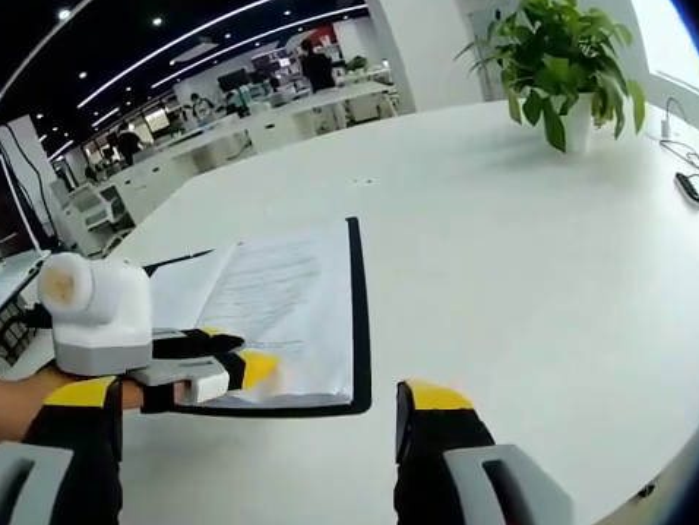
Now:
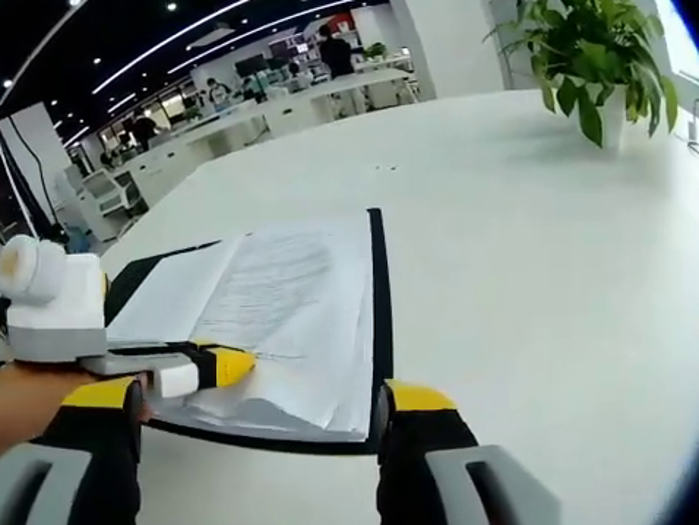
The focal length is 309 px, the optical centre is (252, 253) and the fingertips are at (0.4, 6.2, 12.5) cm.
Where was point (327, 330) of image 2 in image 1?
[315, 322]
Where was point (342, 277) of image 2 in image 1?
[329, 279]
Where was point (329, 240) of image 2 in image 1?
[316, 248]
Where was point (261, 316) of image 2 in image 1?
[255, 311]
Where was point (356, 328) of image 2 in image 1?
[340, 320]
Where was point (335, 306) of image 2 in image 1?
[324, 305]
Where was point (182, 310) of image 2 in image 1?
[183, 309]
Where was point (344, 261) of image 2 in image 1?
[330, 265]
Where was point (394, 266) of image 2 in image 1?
[370, 270]
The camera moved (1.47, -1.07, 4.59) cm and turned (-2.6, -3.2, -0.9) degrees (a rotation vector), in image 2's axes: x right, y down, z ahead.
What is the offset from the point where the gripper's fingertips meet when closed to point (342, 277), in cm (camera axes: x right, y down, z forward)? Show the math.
Match in image 1: (329, 279)
Lens distortion: too large to triangulate
Estimated depth ≈ 29.9 cm
Right of the camera ≈ 9.1 cm
Down from the camera ≈ 2.4 cm
Offset = (right, down, depth) − fingertips = (9.1, 2.4, 29.9) − (0.4, 6.2, 12.5) = (8.7, -3.8, 17.4) cm
Between the fingers? no
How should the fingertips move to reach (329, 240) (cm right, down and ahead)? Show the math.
Match in image 1: (316, 248)
Lens distortion: small
With the camera's turn undone = (316, 248) rotated by (2.6, 3.2, 0.9) degrees = (335, 235)
Disparity in x = 335 − 329 = 6 px, too small to triangulate
Estimated depth ≈ 36.6 cm
Right of the camera ≈ 9.4 cm
Down from the camera ≈ -1.6 cm
Offset = (right, down, depth) − fingertips = (9.4, -1.6, 36.6) − (0.4, 6.2, 12.5) = (9.0, -7.8, 24.1) cm
Between the fingers? no
